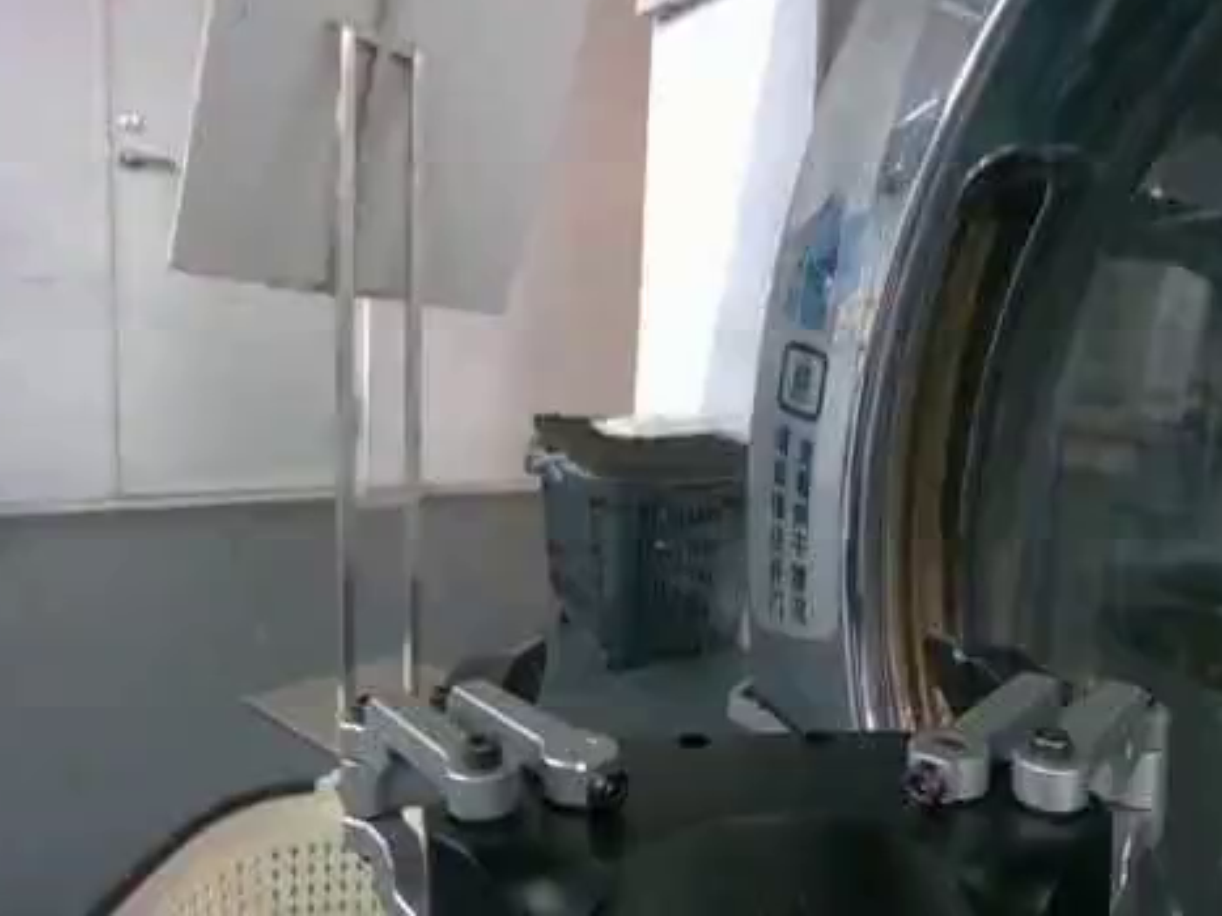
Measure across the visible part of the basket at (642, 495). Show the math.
Real size ≈ 42.5 cm
Opposite edges: (637, 438), (637, 666)
Size in pixels = 666 - 438 = 228 px
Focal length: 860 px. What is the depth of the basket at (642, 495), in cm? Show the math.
Distance from the camera = focal length × real size / size in pixels = 860 × 42.5 / 228 = 160.3 cm
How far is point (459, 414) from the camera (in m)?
3.09
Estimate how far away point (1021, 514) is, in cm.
26.0
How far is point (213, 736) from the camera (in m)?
1.19
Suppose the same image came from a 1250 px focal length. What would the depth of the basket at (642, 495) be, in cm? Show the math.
Distance from the camera = focal length × real size / size in pixels = 1250 × 42.5 / 228 = 233.0 cm
